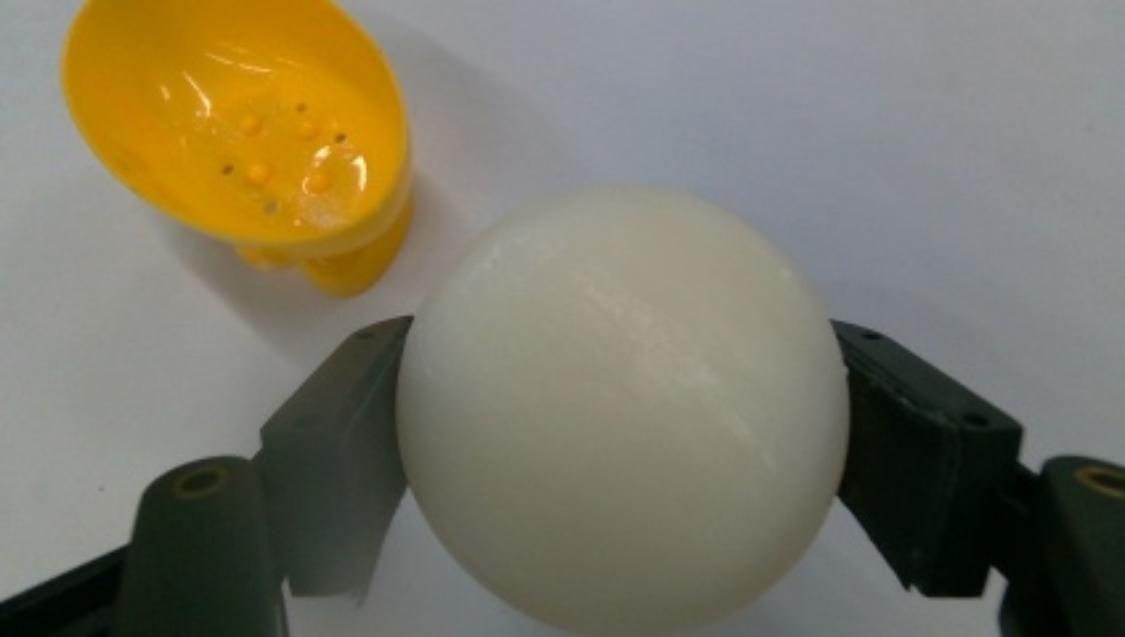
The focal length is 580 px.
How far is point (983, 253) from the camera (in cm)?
17.8
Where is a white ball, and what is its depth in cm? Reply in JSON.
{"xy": [622, 383], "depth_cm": 7.0}
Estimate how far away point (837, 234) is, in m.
0.185
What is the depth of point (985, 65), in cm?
19.9
